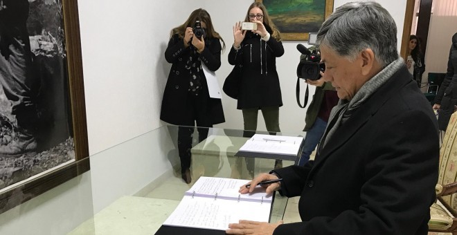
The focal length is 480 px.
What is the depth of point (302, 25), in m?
5.21
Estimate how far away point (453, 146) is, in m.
3.01
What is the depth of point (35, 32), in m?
2.83
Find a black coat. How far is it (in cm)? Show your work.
Location: (180, 86)
Opposite edges: (190, 46), (190, 125)
Size in the image = 125 - 46 = 79 px
Physical size: about 69.4 cm
Distance = focal length * physical size / size in the image = 480 * 69.4 / 79 = 421.7 cm
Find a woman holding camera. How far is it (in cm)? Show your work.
Location: (192, 83)
Opposite edges: (185, 181), (196, 10)
Size in the image = sqrt((196 - 185)^2 + (181 - 10)^2) = 171 px
Physical size: about 148.7 cm
Distance = focal length * physical size / size in the image = 480 * 148.7 / 171 = 417.4 cm
